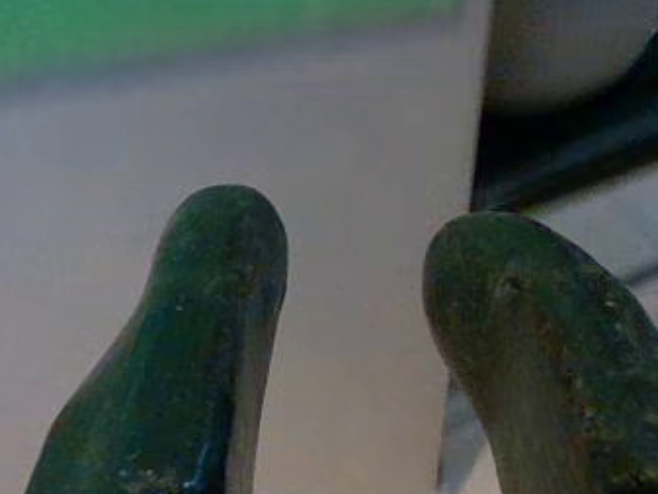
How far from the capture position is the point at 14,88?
13.91 inches

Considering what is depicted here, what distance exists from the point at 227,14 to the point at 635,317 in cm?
31.4

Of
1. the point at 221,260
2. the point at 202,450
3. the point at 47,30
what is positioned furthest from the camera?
the point at 47,30

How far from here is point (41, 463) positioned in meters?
0.064

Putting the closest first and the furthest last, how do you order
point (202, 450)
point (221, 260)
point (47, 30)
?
point (202, 450) → point (221, 260) → point (47, 30)

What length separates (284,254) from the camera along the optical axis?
0.329 ft

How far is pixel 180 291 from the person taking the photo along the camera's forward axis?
2.87 inches

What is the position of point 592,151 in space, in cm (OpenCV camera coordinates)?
(25.4, -9.4, 76.9)

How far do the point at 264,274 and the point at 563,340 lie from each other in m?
0.033

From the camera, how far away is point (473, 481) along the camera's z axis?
0.853m

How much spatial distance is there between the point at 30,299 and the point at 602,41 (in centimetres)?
57.9

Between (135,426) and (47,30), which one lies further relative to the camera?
(47,30)

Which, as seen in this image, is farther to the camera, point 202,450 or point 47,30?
point 47,30

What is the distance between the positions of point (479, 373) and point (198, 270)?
3.4 centimetres

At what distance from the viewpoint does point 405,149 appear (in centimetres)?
45.9

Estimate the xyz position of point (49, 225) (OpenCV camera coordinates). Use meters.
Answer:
(-0.148, -0.012, 0.413)

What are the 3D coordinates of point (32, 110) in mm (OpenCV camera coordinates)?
(-140, -65, 364)

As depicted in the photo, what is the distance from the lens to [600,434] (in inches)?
2.45

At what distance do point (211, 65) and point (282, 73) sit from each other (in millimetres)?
37

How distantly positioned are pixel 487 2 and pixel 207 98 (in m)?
0.154

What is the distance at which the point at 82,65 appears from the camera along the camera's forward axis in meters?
0.356

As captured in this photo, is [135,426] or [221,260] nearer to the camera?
[135,426]

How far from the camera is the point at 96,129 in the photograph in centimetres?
38.3
